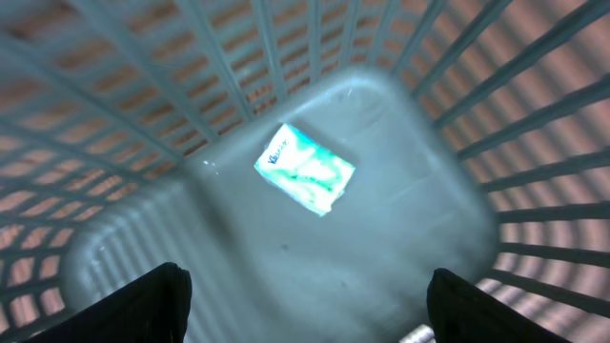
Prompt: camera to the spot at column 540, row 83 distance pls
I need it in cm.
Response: 18

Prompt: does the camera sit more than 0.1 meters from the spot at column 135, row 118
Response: yes

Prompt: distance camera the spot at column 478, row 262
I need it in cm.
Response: 27

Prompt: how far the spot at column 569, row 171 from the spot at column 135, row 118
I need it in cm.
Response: 28

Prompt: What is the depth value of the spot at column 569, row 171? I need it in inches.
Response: 8

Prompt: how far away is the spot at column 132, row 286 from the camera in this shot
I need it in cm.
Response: 8

